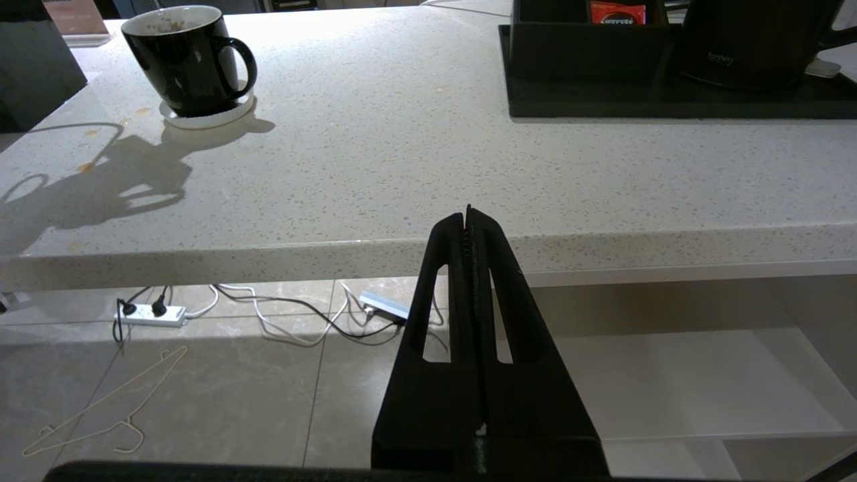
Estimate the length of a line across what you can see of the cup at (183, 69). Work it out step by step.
Actual size ≈ 10.0 cm
Edge pixels: (152, 85), (240, 40)
Apparent size = √((240 - 152)² + (85 - 40)²) = 99 px
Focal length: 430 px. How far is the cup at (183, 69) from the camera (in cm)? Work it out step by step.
Distance = focal length · actual size / apparent size = 430 · 10.0 / 99 = 43.4 cm
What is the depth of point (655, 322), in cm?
72.5
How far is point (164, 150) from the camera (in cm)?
41.7
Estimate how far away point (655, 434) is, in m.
0.607
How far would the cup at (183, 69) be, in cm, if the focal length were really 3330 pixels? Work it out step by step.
Distance = focal length · actual size / apparent size = 3330 · 10.0 / 99 = 336.4 cm
